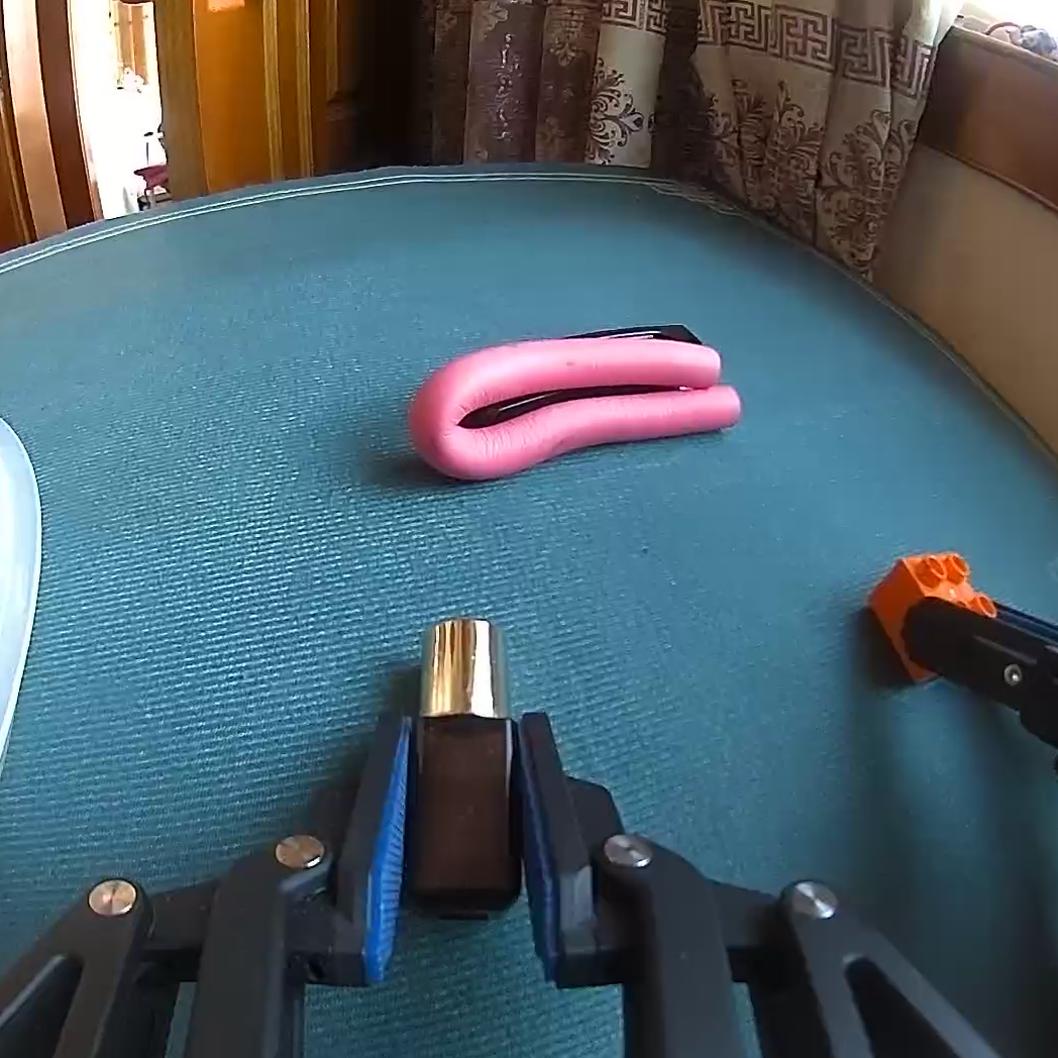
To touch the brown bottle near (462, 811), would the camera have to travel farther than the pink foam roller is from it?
no
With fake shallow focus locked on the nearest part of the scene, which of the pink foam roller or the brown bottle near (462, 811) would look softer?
the pink foam roller
